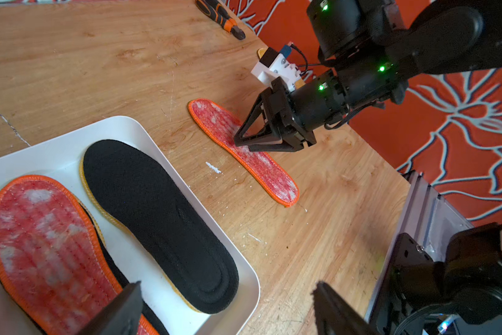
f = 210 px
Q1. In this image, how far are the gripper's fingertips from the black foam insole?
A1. About 160 mm.

